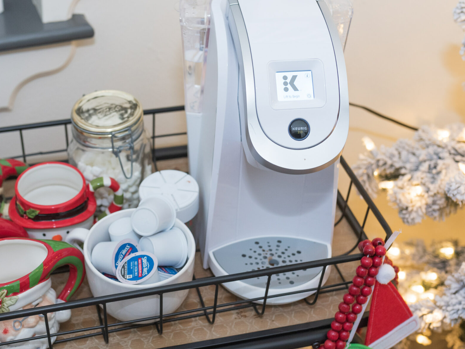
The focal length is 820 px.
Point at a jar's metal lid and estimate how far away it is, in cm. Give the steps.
Position in the image: (106, 112)
Edges: (70, 115), (142, 109)
Apparent size = √((142 − 70)² + (115 − 109)²) = 72 px
True size ≈ 8.1 cm
Distance = focal length × true size ÷ apparent size = 820 × 8.1 ÷ 72 = 92.2 cm
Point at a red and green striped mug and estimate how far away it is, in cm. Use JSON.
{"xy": [19, 291], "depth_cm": 79.9}
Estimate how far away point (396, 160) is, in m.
1.090
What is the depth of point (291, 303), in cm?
87.7
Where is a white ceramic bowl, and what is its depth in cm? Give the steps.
Position in the image: (117, 287)
Edges: (83, 247), (183, 302)
Apparent size = √((183 − 83)² + (302 − 247)²) = 114 px
True size ≈ 11.3 cm
Distance = focal length × true size ÷ apparent size = 820 × 11.3 ÷ 114 = 81.3 cm
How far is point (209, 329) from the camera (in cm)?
84.7
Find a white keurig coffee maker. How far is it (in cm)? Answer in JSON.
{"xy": [265, 118], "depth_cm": 77.1}
